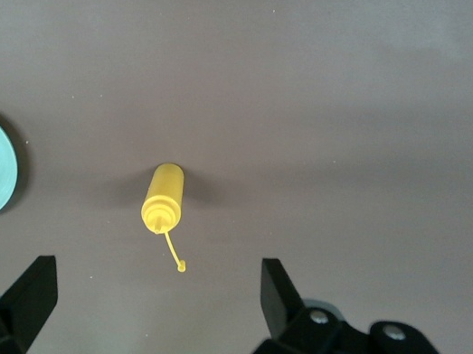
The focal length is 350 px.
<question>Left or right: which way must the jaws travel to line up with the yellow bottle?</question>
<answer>left</answer>
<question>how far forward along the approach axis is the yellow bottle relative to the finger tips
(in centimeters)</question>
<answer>24.3 centimeters</answer>
